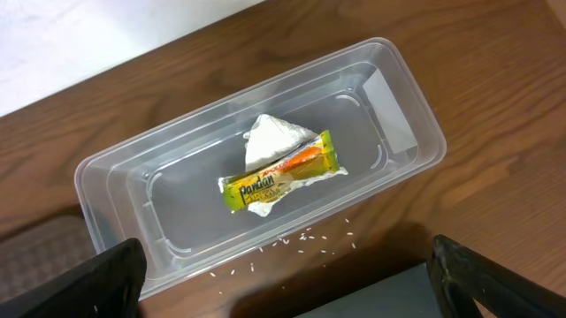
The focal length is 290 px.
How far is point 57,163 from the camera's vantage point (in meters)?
0.36

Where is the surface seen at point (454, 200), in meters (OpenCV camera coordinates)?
(0.215, 0.053, 0.353)

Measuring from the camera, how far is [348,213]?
1.148 ft

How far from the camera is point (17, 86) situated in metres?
0.32

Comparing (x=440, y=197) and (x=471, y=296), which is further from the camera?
(x=440, y=197)

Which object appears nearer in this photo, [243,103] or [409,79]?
[409,79]

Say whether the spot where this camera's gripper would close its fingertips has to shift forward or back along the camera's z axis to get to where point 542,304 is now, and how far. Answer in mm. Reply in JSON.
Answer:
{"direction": "back", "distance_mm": 39}

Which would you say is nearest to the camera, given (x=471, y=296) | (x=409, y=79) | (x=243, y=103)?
(x=471, y=296)

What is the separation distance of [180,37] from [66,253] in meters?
0.30

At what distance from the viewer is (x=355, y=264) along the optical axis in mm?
341

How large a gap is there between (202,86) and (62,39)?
0.15m

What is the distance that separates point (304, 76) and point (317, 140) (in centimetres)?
7.1

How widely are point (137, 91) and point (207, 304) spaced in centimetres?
28.0

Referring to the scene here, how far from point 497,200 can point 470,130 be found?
0.306 ft

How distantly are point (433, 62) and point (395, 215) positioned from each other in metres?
0.21

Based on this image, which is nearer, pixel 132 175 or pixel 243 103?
pixel 243 103

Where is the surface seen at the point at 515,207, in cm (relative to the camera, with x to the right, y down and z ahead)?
(29.0, 6.1, 35.1)

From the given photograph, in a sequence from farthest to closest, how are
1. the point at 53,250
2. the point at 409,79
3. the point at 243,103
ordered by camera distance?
the point at 53,250 > the point at 243,103 > the point at 409,79

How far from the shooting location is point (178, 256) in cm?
33.9

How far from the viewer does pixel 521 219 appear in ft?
1.15

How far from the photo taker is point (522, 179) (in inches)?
14.03

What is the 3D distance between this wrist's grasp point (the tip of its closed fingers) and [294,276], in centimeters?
26.7

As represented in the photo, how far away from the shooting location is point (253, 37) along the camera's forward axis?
0.38 m

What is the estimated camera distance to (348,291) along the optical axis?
1.104ft

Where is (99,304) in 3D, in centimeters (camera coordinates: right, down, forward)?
(-4.7, 3.9, 7.4)

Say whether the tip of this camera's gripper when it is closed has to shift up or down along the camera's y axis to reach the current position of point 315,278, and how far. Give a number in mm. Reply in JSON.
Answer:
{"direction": "down", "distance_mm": 109}

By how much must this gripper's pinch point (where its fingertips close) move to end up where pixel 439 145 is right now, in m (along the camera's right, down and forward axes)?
(0.142, -0.046, 0.160)
